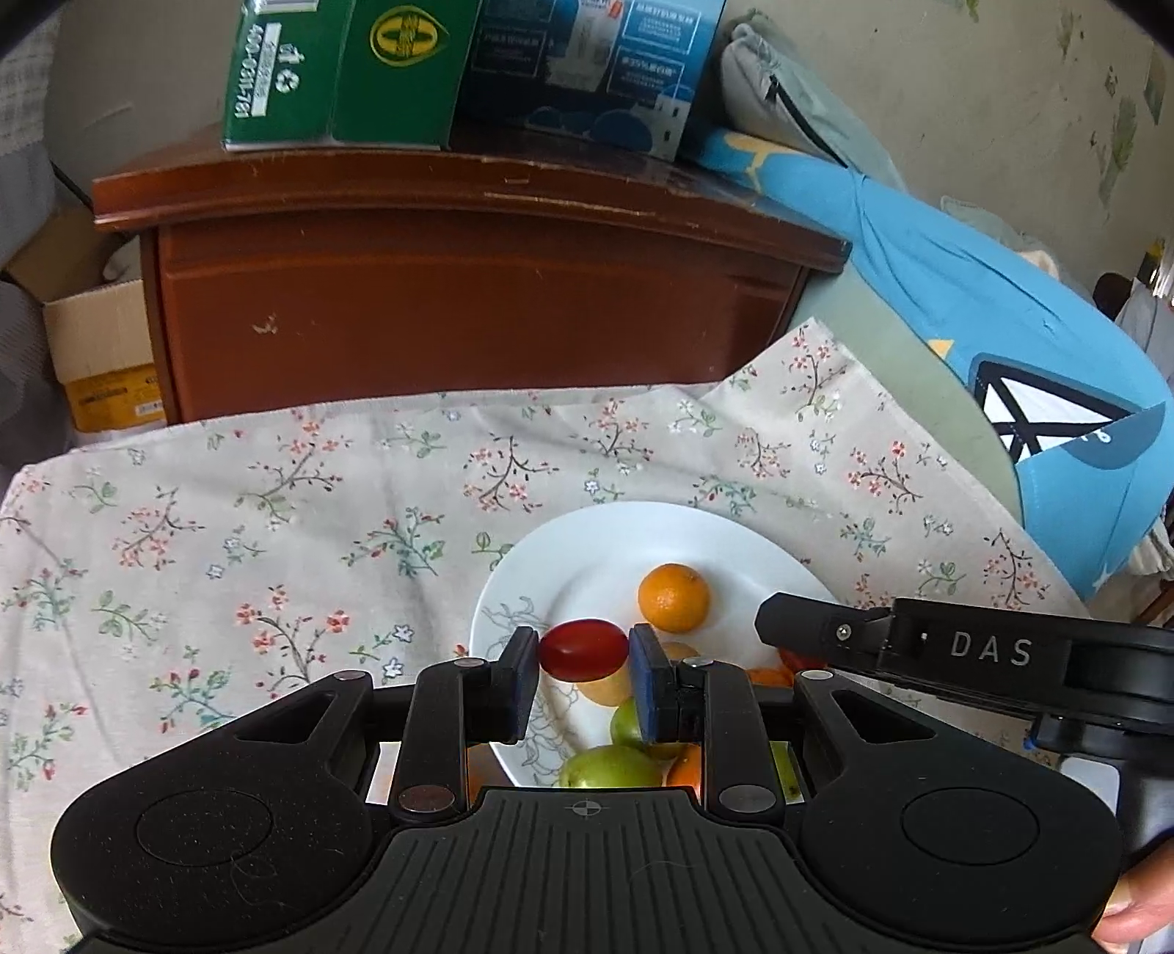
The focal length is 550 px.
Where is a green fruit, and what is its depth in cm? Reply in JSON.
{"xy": [609, 766], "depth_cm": 17.2}
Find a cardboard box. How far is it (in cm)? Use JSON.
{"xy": [320, 71], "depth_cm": 16.4}
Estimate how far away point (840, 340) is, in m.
0.387
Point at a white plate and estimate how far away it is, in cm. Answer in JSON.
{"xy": [585, 564], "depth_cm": 27.3}
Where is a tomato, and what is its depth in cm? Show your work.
Location: (580, 650)
Edge pixels: (582, 619), (582, 682)
Apparent span = 682 - 619 = 63 px
Actual span: about 1.8 cm
Depth = focal length * actual span / apparent span = 550 * 1.8 / 63 = 15.7 cm
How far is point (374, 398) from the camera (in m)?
0.319
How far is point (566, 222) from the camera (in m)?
0.281
